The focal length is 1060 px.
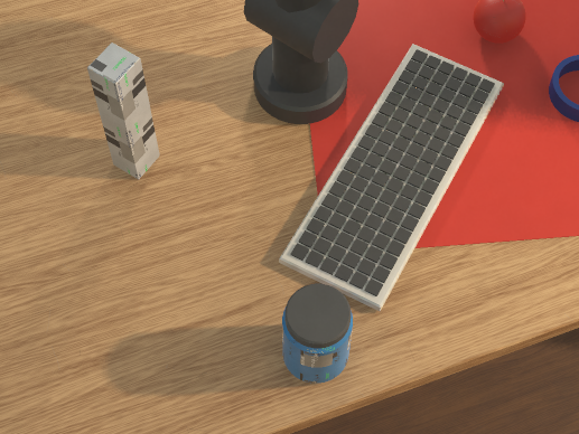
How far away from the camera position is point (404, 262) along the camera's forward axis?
1209 millimetres

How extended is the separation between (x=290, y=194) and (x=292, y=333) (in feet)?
0.826

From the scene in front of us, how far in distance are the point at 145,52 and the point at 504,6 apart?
0.465 metres

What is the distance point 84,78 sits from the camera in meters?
1.352

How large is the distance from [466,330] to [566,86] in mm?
376

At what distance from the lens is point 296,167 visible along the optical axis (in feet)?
4.227

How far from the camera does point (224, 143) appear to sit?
4.281 feet

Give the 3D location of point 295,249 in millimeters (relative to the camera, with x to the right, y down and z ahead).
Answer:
(6, 38, 1212)

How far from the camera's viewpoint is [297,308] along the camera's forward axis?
1.075m

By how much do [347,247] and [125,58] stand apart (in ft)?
1.066

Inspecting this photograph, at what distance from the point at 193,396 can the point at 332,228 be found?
24.9cm

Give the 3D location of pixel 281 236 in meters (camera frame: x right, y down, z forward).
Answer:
(-0.009, 0.023, 1.241)

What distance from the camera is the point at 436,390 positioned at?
1876 mm

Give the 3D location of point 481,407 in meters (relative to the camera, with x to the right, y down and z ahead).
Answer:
(0.340, 0.340, 1.860)

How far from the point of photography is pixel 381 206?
1.240 m

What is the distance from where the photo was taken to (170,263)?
1.225 m

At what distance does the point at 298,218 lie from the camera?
1253 millimetres
